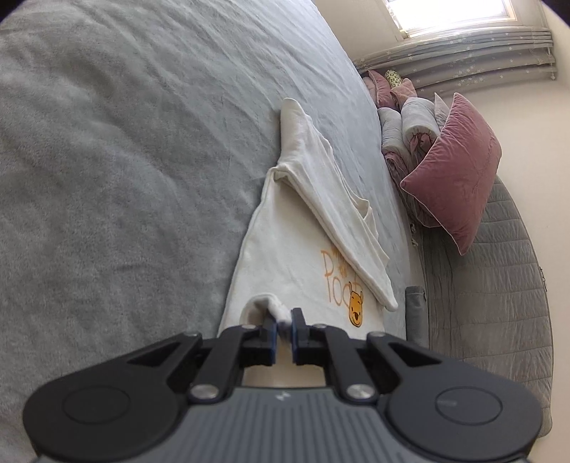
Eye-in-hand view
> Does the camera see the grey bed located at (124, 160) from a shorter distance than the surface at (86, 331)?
No.
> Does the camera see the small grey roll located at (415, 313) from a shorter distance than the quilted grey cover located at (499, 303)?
Yes.
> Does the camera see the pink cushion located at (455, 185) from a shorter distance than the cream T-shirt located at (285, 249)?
No.
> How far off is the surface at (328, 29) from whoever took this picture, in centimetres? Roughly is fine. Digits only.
89
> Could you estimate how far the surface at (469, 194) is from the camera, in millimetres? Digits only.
816
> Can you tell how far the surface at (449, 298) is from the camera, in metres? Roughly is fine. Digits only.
0.97
